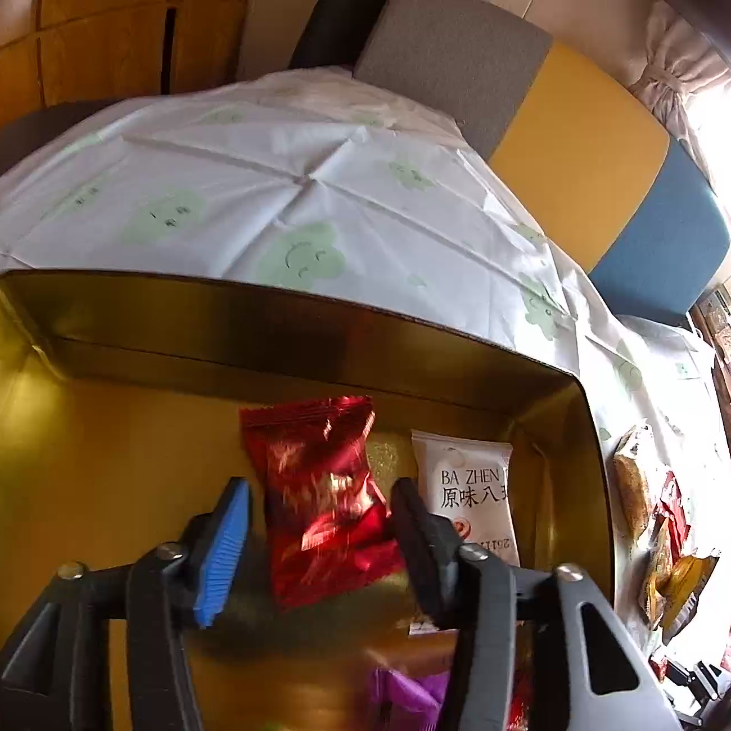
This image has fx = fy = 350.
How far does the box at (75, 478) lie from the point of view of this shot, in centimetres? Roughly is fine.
11 cm
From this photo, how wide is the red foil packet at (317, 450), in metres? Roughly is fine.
0.04 m
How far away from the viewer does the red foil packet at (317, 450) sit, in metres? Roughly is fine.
0.12 m
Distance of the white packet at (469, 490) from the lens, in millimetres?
127 mm
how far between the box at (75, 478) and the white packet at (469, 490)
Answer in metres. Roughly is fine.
0.16 m
